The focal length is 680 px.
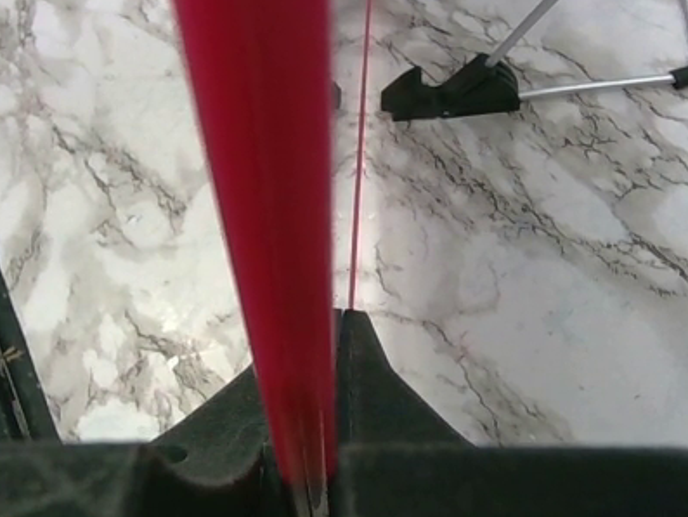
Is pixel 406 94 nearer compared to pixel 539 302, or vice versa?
pixel 539 302

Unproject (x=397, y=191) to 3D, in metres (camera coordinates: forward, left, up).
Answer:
(0.365, -0.029, 0.036)

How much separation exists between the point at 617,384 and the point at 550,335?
36mm

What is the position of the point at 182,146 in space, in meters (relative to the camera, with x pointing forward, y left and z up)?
(0.415, 0.098, 0.068)

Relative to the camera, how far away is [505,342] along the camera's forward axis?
1.057ft

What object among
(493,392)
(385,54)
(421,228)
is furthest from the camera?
(385,54)

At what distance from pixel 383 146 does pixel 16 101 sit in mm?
266

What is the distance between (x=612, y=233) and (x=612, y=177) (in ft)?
0.099

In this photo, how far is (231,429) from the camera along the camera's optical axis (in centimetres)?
8.5

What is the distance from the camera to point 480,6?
396 millimetres

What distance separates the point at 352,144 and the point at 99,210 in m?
0.159

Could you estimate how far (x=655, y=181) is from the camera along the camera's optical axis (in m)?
0.331

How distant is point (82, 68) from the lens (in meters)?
0.461

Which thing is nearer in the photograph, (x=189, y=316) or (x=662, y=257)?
(x=662, y=257)

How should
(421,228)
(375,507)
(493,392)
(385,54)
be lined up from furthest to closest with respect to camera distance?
(385,54) > (421,228) > (493,392) > (375,507)

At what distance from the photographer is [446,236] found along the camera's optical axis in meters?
0.349

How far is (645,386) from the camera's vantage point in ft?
0.981

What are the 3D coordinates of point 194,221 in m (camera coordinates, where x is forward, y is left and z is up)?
(0.392, 0.085, 0.022)

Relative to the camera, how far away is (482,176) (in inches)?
14.01

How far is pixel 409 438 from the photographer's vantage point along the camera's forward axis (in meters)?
0.081

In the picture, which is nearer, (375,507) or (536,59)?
(375,507)

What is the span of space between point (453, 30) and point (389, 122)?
70 mm

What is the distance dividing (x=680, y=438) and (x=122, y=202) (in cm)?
32.2
